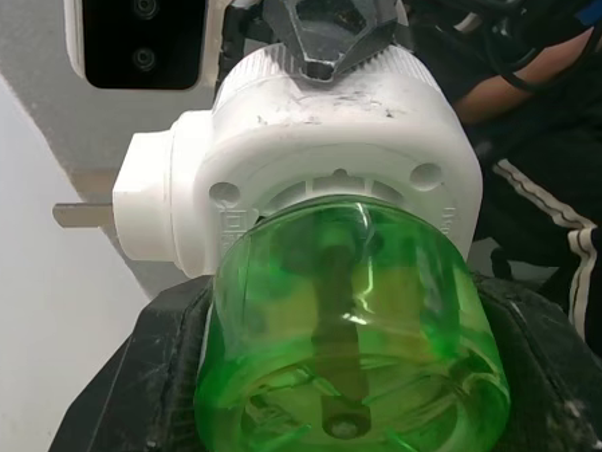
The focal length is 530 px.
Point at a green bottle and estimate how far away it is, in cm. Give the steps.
Location: (351, 380)
Edges: (205, 346), (495, 346)
Size in pixels = 495 - 205 = 290 px
True size ≈ 3.8 cm
Distance = focal length · true size / size in pixels = 530 · 3.8 / 290 = 6.9 cm
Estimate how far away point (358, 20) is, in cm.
10.0
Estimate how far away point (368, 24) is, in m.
0.099
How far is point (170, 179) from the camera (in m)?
0.113
